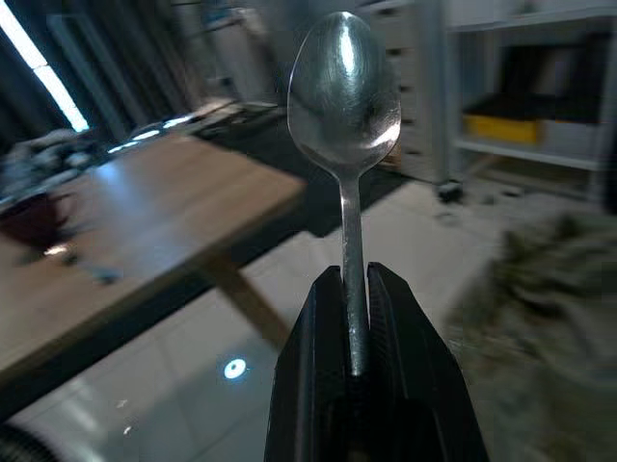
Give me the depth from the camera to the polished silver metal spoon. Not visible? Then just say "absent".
5.2 inches

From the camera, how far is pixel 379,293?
3.5 inches

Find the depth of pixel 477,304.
23.2 inches

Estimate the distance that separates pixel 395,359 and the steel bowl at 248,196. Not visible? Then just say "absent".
absent

